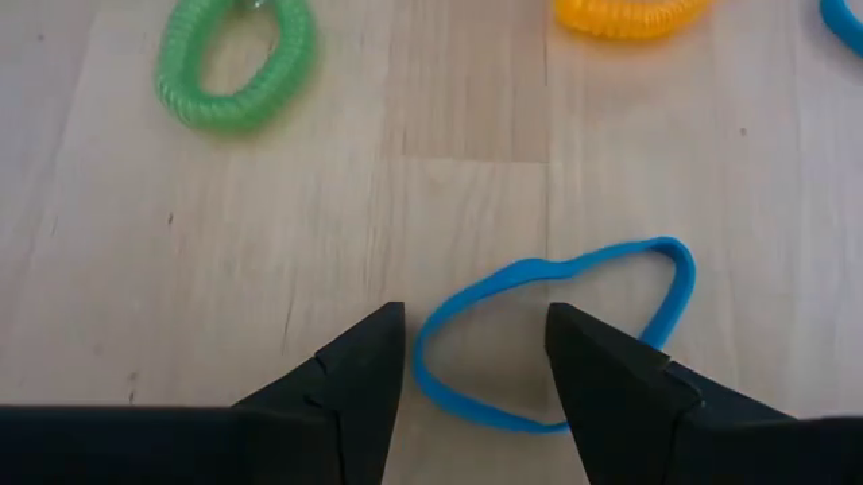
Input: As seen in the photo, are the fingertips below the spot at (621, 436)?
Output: no
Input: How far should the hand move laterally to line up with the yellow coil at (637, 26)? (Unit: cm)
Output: right by 4.5
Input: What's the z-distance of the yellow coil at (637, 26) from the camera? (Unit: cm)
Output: 11.9
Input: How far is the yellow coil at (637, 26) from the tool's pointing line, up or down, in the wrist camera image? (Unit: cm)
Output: up by 7.2
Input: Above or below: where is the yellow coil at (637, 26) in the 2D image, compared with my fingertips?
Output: above
